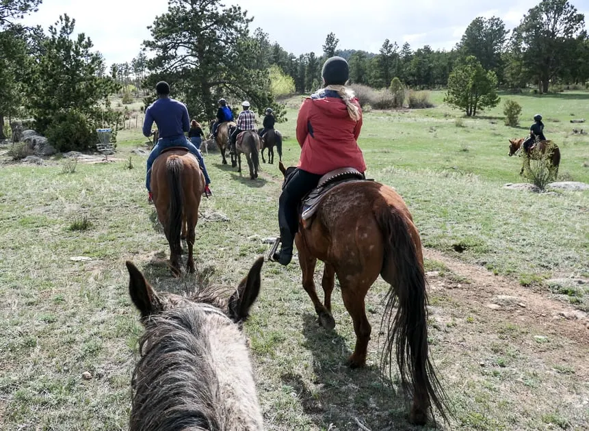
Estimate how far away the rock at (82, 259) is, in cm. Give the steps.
Edge pixels: (70, 258), (92, 259)
Real span ≈ 36.6 cm
Span in the image = sqrt((92 - 70)^2 + (259 - 258)^2) = 22 px
Focal length ≈ 380 px
Distance from the camera = focal length * real span / span in the image = 380 * 36.6 / 22 = 632.2 cm
